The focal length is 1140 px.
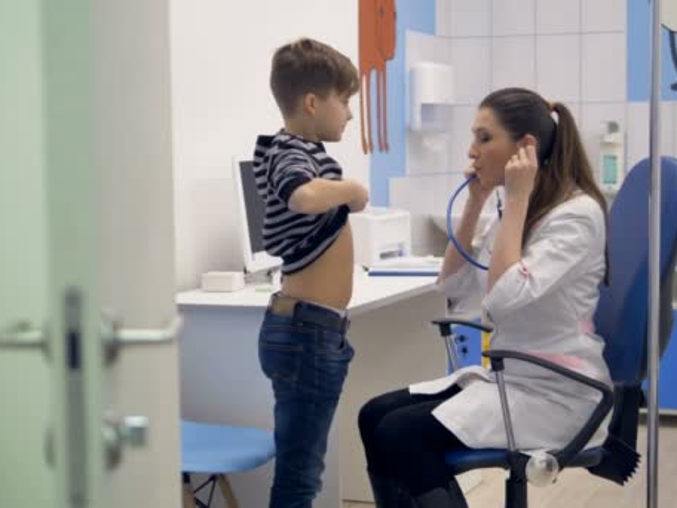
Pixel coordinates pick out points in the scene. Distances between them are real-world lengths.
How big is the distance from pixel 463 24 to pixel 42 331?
450cm

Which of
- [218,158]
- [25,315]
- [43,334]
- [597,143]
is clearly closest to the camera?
[43,334]

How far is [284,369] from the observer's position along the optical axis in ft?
7.51

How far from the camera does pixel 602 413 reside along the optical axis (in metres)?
2.16

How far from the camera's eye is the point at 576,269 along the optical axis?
2232 mm

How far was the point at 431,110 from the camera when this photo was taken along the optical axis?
5062 mm

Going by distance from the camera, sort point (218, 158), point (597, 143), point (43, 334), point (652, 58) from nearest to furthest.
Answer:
1. point (43, 334)
2. point (652, 58)
3. point (218, 158)
4. point (597, 143)

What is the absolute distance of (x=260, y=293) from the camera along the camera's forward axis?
9.75ft

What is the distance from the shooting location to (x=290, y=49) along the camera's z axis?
7.66 ft

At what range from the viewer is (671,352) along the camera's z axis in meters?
4.41

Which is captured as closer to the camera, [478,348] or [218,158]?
[218,158]

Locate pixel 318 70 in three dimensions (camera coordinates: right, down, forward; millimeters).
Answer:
(-41, -371, 2315)

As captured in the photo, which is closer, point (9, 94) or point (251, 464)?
point (9, 94)

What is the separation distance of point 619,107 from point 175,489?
3.99m

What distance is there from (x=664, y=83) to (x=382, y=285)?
86.9 inches

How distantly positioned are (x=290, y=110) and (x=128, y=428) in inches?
53.5

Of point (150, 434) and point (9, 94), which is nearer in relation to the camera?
point (150, 434)

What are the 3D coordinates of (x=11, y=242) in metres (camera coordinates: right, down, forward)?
(-0.50, -0.02, 1.76)

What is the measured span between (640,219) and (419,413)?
2.00 ft

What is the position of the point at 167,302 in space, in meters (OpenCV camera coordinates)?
(-0.20, 0.06, 1.34)

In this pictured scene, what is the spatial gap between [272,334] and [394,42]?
8.65ft

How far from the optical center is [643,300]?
226cm

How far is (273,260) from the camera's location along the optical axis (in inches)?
129
